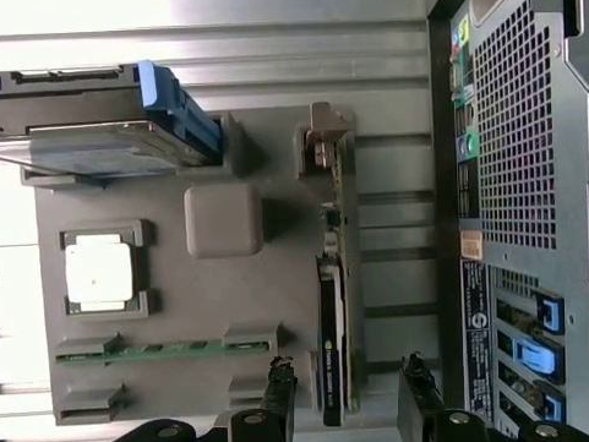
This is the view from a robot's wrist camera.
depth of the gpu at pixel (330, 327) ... 25.7 centimetres
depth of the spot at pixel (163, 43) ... 34.2 centimetres
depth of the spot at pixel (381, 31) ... 33.5 centimetres
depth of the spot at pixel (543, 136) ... 20.1 centimetres
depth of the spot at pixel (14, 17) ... 34.7 centimetres
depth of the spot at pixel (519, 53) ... 22.0 centimetres
